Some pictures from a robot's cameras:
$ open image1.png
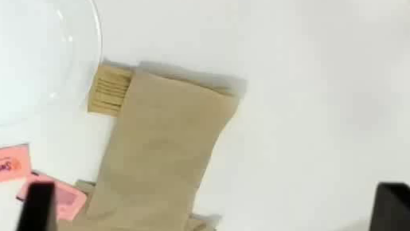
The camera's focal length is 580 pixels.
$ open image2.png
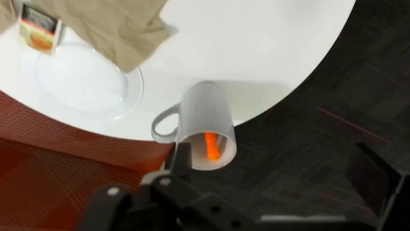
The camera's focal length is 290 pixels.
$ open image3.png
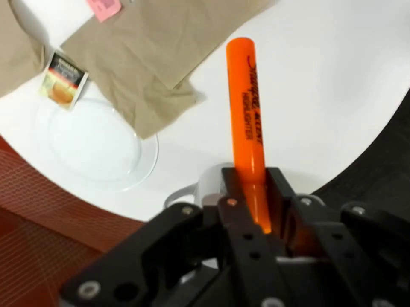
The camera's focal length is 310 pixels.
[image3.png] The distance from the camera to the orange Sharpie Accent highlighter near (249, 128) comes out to 6.4 inches.
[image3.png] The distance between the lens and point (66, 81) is 15.9 inches.
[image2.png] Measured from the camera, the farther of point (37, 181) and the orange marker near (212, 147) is point (37, 181).
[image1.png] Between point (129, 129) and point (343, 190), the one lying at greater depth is point (343, 190).
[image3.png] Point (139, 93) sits 16.1 inches from the camera.
